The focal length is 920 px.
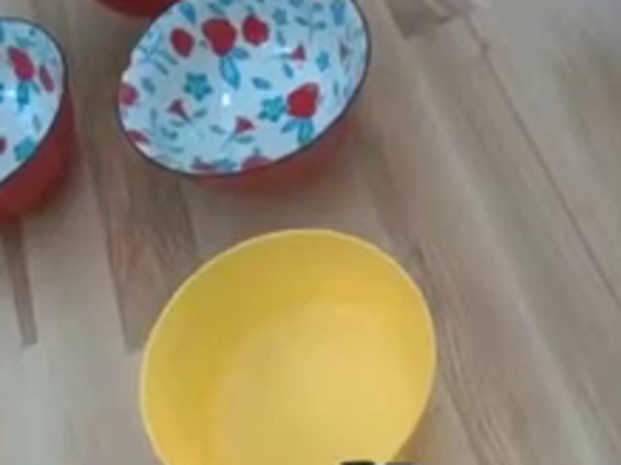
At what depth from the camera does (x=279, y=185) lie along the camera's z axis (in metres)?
0.440

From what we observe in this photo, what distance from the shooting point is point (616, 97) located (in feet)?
1.417

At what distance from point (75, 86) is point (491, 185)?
249 millimetres

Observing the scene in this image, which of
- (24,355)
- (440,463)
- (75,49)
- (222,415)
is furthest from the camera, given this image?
(75,49)

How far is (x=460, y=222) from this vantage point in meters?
0.419

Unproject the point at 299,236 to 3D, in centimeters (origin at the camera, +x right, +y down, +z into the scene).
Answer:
(-0.5, 0.2, 38.3)

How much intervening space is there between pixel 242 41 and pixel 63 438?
21.4 centimetres

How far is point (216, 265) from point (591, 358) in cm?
15.7

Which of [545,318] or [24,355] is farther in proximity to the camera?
[24,355]

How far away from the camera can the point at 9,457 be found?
1.366ft

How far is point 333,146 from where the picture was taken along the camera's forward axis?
42.2 centimetres

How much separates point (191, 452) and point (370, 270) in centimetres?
10.3

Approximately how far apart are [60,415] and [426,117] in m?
0.224

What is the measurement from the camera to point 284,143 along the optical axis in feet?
1.503

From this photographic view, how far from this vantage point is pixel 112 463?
0.401m

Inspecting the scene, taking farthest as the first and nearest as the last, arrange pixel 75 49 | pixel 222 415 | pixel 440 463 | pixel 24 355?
pixel 75 49, pixel 24 355, pixel 222 415, pixel 440 463

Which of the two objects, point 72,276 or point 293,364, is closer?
point 293,364

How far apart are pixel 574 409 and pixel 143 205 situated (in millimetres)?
236

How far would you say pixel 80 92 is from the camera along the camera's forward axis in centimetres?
52.9

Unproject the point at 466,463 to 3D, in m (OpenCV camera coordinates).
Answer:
(0.062, 0.092, 0.360)

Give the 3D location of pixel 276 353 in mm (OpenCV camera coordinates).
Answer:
(-15, 53, 403)

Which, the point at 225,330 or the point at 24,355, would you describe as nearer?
the point at 225,330

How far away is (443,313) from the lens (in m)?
0.398
